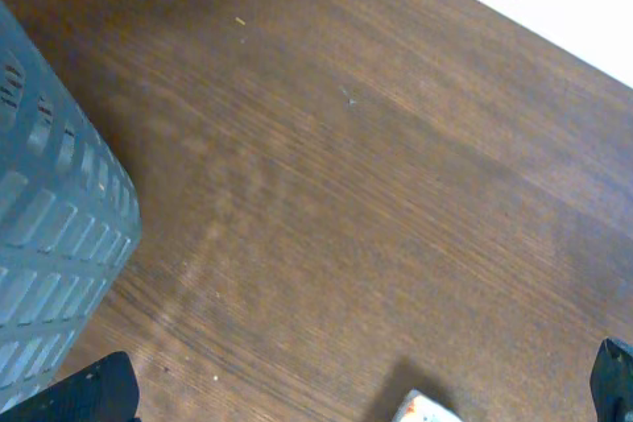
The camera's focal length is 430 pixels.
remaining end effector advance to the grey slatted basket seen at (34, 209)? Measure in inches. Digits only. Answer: 3.7
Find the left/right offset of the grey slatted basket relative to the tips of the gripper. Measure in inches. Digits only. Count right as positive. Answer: -5.3
